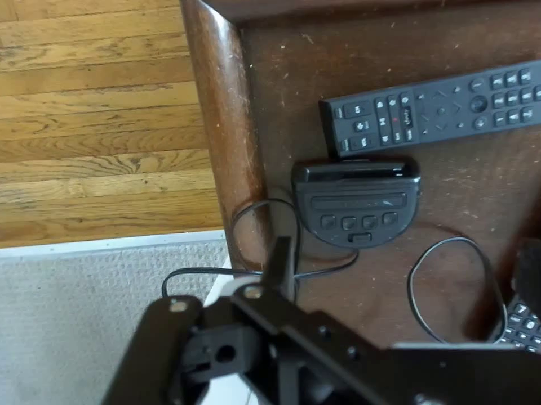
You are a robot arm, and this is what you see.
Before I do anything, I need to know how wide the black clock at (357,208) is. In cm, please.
9.0 cm
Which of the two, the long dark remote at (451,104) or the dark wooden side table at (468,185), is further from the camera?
the dark wooden side table
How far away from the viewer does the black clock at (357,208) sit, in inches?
12.1 in
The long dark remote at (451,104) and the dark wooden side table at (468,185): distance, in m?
0.078 m
